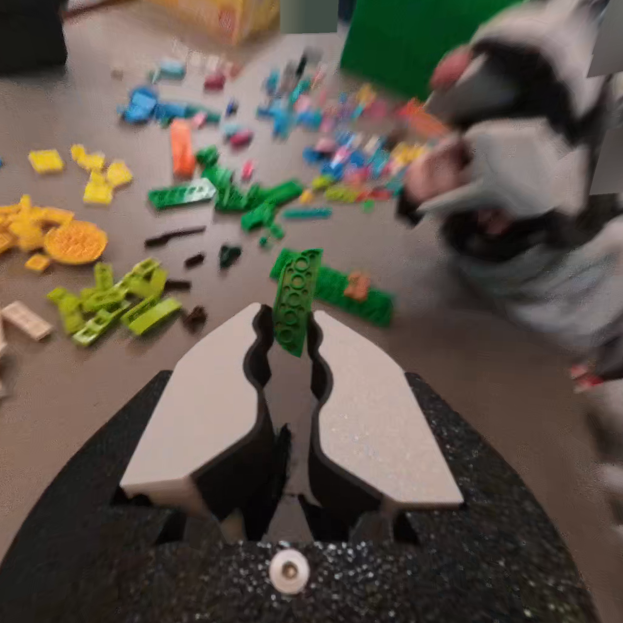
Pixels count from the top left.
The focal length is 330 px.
<question>What's the depth to pixel (365, 358), in meters? Roughly is fine. Answer in JSON.</question>
<answer>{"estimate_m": 0.10}</answer>
<question>is the camera less than 0.6m away from pixel (6, 105)
Answer in JSON.</question>
<answer>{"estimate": true}</answer>
<question>I'd like to know the distance between pixel (13, 390) and pixel (486, 191). In meters, please. Roughly is fine. Answer in JSON.</question>
<answer>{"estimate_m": 0.23}</answer>
